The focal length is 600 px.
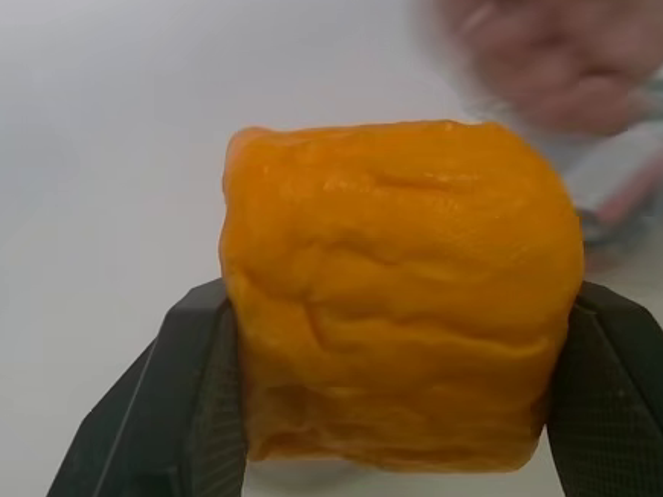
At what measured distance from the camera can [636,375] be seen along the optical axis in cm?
6.8

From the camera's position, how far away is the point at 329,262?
0.077m

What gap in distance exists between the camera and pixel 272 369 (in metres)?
0.082

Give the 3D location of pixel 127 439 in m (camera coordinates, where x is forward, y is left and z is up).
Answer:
(0.064, 0.021, -0.020)

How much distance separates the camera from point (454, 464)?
0.297ft

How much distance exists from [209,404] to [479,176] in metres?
0.044

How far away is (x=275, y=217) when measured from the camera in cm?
7.9

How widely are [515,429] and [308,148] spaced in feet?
0.160

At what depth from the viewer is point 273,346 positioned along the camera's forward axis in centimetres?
8.0

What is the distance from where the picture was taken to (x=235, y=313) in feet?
0.273

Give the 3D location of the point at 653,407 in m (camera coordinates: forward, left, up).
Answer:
(0.065, -0.035, -0.017)

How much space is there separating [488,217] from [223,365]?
3.8cm

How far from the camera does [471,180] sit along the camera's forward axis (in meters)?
0.079

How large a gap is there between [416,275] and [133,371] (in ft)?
0.120

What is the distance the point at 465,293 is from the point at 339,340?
0.056 feet

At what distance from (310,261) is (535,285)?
0.028m

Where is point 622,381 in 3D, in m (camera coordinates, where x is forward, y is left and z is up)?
(0.069, -0.033, -0.015)

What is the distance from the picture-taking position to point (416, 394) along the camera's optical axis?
3.20 inches
